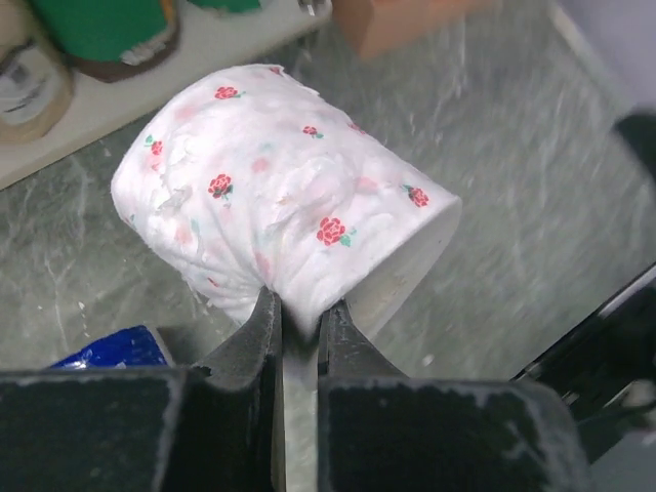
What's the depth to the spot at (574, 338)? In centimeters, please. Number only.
46.3
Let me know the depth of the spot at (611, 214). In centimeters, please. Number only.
50.7
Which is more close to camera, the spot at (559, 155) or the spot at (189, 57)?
spot at (189, 57)
